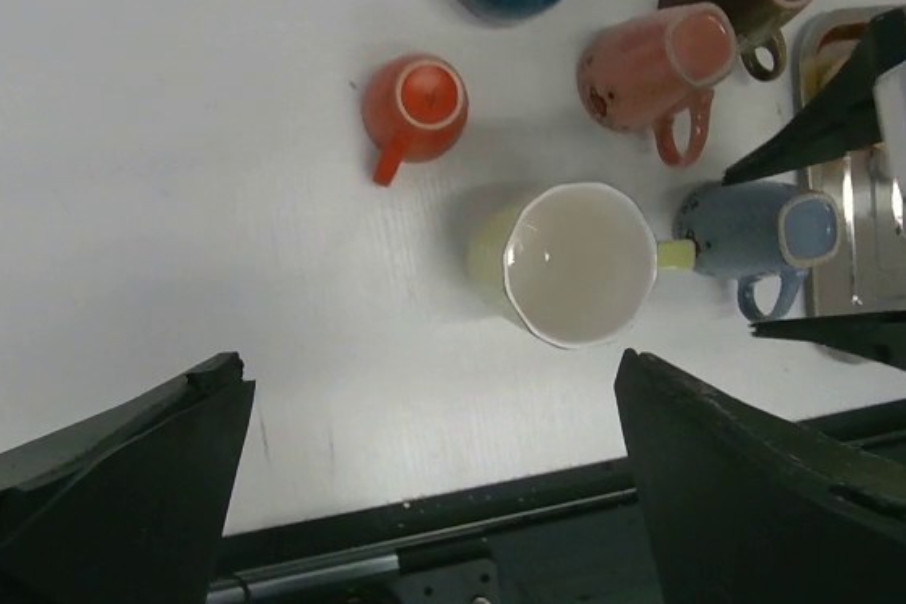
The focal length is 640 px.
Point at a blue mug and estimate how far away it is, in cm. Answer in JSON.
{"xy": [757, 230], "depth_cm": 37.5}
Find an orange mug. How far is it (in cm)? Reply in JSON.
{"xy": [416, 102], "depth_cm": 34.7}
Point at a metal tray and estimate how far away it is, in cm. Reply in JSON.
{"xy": [892, 264], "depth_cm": 48.1}
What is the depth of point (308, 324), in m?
0.40
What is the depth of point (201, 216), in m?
0.38
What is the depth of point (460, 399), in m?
0.42
